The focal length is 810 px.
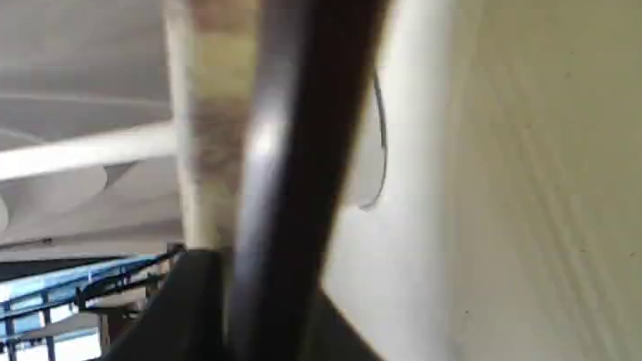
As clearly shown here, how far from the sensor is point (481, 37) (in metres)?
0.406

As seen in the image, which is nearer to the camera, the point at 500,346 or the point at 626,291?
the point at 626,291

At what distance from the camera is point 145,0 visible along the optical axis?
1.972 meters

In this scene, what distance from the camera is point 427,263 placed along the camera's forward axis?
535 mm

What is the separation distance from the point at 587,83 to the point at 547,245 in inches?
3.39

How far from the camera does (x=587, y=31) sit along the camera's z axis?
0.324 metres

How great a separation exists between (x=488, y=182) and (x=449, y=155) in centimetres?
4.5

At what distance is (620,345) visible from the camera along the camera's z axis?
0.347 meters

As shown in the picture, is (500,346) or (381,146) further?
(381,146)

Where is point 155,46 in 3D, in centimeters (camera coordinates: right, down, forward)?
(-45.9, -37.3, 222.2)

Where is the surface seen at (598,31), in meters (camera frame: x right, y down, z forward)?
(0.104, -0.057, 0.318)

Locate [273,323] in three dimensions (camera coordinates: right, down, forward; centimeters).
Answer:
(-0.5, 1.4, 8.1)

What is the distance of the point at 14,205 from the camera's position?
9.550 ft

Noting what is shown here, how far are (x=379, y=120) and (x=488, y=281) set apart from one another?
0.488 ft

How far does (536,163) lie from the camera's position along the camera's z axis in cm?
38.1

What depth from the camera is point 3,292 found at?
5.694 m

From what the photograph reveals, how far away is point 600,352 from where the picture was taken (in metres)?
0.361

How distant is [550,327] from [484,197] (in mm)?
74

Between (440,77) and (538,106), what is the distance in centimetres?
9.9

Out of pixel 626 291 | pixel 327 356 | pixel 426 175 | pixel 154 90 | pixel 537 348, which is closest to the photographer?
pixel 327 356

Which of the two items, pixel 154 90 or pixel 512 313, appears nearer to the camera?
pixel 512 313

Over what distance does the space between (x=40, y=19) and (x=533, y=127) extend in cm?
180.4

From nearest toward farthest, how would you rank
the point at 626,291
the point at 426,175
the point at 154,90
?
1. the point at 626,291
2. the point at 426,175
3. the point at 154,90
